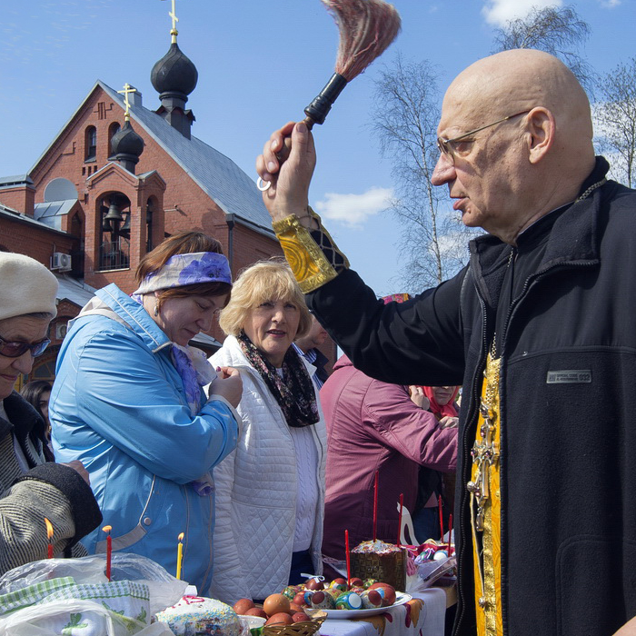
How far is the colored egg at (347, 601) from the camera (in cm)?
305.3
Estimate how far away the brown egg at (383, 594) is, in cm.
316.6
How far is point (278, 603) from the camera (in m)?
2.719
